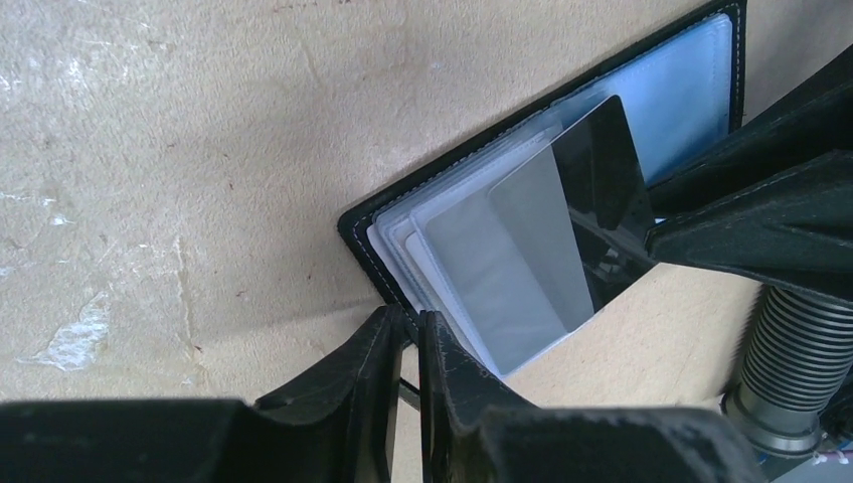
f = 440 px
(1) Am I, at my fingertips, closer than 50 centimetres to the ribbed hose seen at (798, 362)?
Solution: Yes
